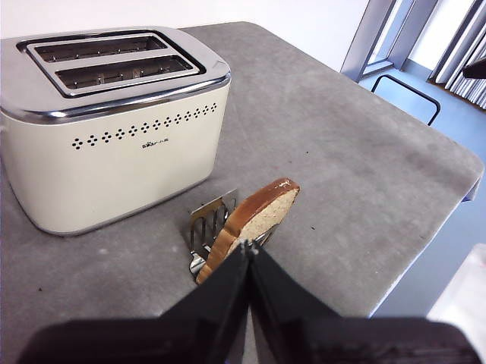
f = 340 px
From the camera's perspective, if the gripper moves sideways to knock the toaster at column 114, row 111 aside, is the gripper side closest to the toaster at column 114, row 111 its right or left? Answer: left
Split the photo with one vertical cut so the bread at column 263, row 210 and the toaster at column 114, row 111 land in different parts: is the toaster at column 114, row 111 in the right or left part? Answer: left
